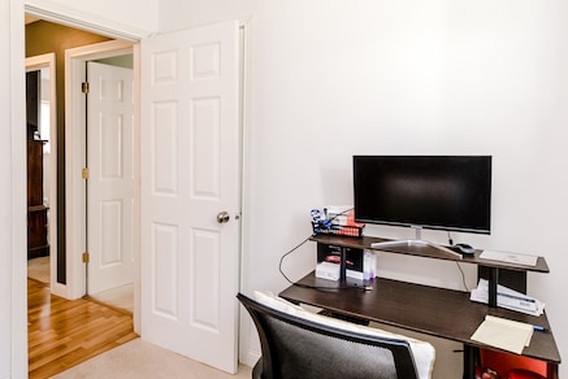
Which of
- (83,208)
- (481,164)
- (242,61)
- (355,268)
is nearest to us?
(481,164)

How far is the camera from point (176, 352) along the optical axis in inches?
105

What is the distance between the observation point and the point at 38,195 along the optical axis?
14.7 feet

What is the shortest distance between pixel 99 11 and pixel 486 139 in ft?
7.50

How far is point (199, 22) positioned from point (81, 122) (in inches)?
60.5

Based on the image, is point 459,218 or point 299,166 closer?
point 459,218

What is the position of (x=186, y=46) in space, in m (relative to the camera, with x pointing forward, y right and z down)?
(2.47, -0.61, -0.90)

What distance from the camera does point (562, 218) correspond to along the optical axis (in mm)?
1796

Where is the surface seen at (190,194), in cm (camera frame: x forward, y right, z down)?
(253, -60, 3)

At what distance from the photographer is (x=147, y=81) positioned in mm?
2646

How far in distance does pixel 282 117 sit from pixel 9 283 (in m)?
1.75

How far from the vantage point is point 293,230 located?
2401 millimetres

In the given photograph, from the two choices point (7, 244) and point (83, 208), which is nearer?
point (7, 244)

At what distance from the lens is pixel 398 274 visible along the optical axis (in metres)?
2.13

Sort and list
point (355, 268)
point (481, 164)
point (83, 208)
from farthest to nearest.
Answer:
1. point (83, 208)
2. point (355, 268)
3. point (481, 164)

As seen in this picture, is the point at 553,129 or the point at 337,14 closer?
the point at 553,129

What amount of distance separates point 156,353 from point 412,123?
2112 mm

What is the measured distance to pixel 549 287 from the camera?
1.84 m

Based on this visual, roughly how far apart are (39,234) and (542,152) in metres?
4.96

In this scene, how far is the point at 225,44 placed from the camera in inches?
91.6

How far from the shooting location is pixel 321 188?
230 cm

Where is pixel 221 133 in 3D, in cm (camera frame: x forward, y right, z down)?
(239, -38, -34)

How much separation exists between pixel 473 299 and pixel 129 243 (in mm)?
3091
